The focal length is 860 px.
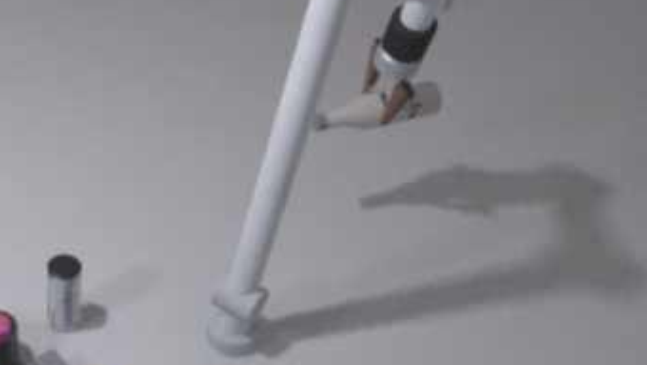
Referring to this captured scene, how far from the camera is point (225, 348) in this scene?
136.2 centimetres

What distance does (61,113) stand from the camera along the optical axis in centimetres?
176.3

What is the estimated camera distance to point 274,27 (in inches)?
86.43

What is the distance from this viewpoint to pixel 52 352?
4.082ft

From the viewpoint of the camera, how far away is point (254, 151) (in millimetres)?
1801
